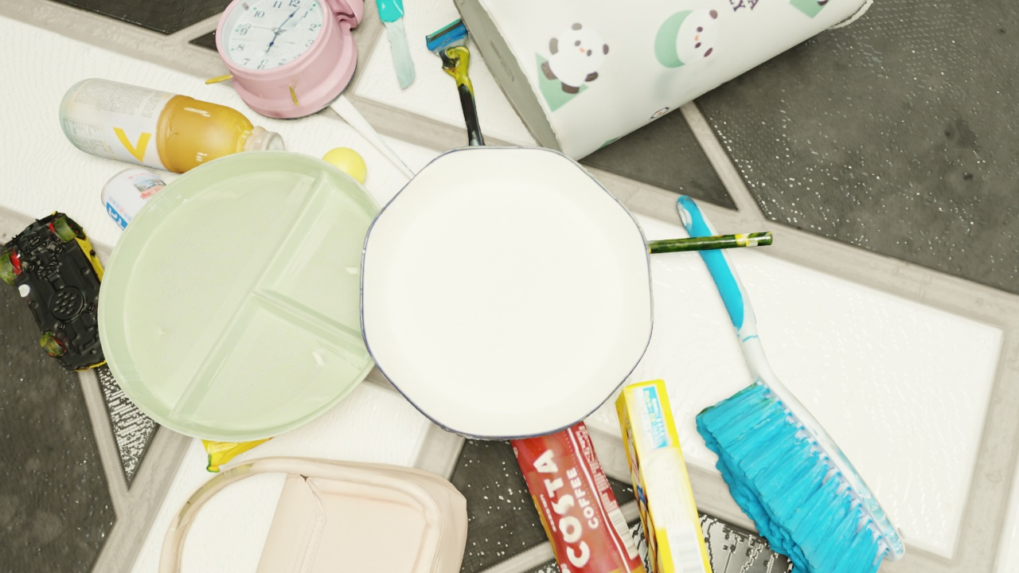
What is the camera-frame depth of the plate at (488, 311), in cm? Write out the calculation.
Edge pixels: (360, 293), (652, 293)
True size across the view ~ 20.6 cm
Size in pixels = 652 - 360 = 292 px
Focal length ~ 730 px
Depth = focal length * true size / size in pixels = 730 * 20.6 / 292 = 51.5 cm
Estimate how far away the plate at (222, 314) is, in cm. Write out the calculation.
Edge pixels: (242, 152), (242, 441)
True size across the view ~ 22.0 cm
Size in pixels = 441 - 152 = 289 px
Depth = focal length * true size / size in pixels = 730 * 22.0 / 289 = 55.6 cm
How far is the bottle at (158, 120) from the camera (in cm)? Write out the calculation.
Edge pixels: (60, 102), (285, 149)
True size across the view ~ 20.0 cm
Size in pixels = sqrt((285 - 60)**2 + (149 - 102)**2) = 230 px
Depth = focal length * true size / size in pixels = 730 * 20.0 / 230 = 63.5 cm
